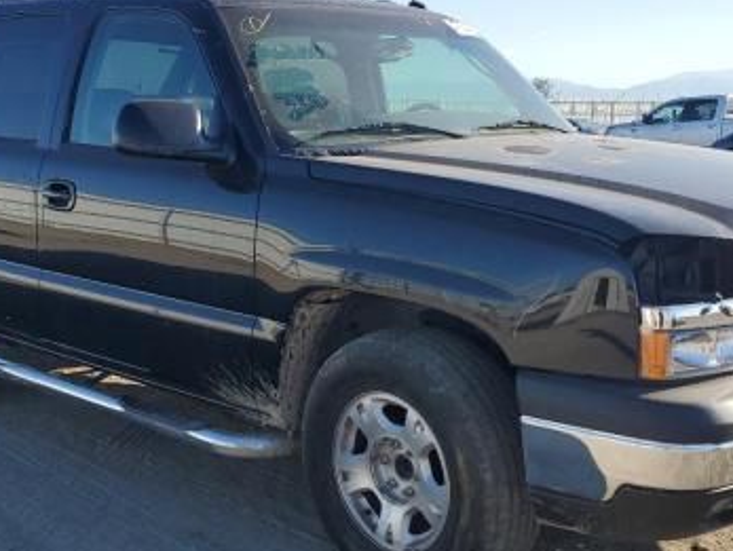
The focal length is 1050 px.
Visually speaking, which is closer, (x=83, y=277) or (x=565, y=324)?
(x=565, y=324)

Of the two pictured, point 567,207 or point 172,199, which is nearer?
point 567,207

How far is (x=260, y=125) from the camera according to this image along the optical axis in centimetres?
377

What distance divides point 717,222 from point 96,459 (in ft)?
9.96

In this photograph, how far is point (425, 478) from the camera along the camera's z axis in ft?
10.8

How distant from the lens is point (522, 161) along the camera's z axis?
142 inches

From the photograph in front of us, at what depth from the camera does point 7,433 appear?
5.15 metres

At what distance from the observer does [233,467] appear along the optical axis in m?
4.68

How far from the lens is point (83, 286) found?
14.3 feet

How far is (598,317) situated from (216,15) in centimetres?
201

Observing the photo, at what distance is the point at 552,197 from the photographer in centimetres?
307

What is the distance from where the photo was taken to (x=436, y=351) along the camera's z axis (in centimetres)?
320

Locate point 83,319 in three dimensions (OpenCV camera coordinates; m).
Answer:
(-1.19, 0.19, 4.43)

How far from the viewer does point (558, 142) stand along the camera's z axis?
4208mm

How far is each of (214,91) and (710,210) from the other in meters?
1.85

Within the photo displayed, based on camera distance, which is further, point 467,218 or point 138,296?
point 138,296

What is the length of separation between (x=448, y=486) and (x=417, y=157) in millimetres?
1155

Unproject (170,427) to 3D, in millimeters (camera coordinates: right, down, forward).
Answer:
(-748, 580, 3992)

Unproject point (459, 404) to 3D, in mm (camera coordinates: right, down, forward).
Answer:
(275, 382, 3099)

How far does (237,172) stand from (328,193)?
407 mm

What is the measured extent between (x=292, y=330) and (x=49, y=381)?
1.51 meters
